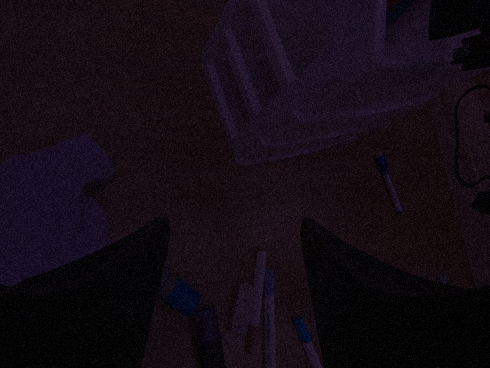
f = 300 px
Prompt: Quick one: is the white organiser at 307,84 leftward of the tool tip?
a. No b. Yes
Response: a

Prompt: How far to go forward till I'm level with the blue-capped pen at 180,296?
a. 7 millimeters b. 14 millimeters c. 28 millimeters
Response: c

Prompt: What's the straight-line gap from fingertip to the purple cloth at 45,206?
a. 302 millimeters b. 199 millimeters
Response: b

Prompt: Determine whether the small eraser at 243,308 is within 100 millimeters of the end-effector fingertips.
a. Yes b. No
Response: b

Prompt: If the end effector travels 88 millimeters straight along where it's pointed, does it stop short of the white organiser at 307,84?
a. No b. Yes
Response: b

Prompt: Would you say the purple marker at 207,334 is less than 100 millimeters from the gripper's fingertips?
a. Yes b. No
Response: b

